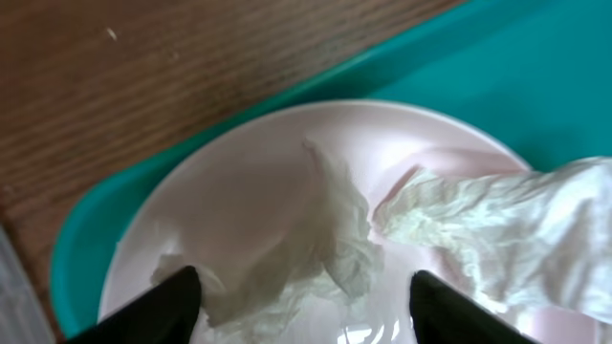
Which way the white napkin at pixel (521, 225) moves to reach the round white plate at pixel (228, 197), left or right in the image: left.
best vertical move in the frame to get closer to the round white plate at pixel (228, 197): up
